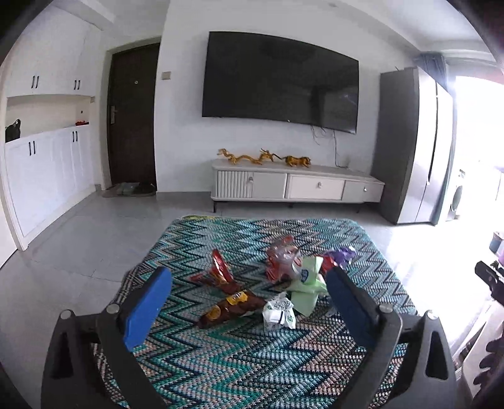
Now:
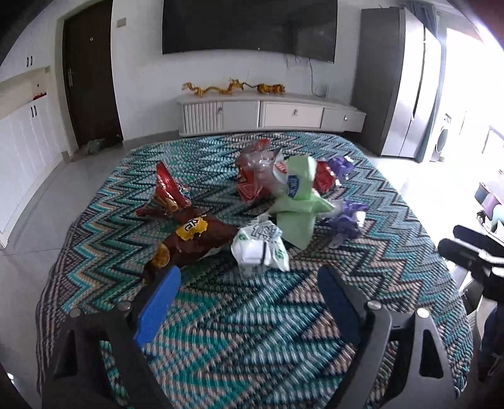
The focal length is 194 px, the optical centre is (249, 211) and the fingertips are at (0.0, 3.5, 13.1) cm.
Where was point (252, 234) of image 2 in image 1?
[274, 305]
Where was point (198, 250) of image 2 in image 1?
[239, 311]
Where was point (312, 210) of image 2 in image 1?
[315, 291]
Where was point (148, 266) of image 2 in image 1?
[202, 317]
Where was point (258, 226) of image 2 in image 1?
[279, 300]
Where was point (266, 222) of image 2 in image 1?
[284, 298]
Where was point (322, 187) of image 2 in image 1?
[326, 273]
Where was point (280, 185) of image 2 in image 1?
[296, 274]
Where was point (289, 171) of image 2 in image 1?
[303, 265]
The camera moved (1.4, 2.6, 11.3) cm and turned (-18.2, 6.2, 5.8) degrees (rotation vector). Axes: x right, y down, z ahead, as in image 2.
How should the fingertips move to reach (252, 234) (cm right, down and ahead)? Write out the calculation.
In image 1: (274, 305)
Lens distortion: small
With the camera's turn undone = (274, 305) rotated by (18.2, -6.2, -5.8) degrees = (257, 235)
Parallax in x = 257 - 252 = 5 px, too small to triangulate
Depth ≈ 16.5 cm
Right of the camera = (x - centre x) × depth / focal length = (252 - 249) × 16.5 / 194 = 0.3 cm
Down from the camera = (y - centre y) × depth / focal length = (234 - 211) × 16.5 / 194 = 2.0 cm
From the fingertips = (right, down, depth) - fingertips = (0.3, 2.0, 16.5) - (0.0, 3.5, 13.1) = (0.3, -1.5, 3.4) cm
Between the fingers? no
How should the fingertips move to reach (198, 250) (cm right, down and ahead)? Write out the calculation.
In image 1: (239, 311)
Lens distortion: too large to triangulate
Depth ≈ 17.1 cm
Right of the camera ≈ -4.7 cm
Down from the camera ≈ 3.6 cm
From the fingertips = (right, down, depth) - fingertips = (-4.7, 3.6, 17.1) - (0.0, 3.5, 13.1) = (-4.7, 0.1, 4.0) cm
Between the fingers? no
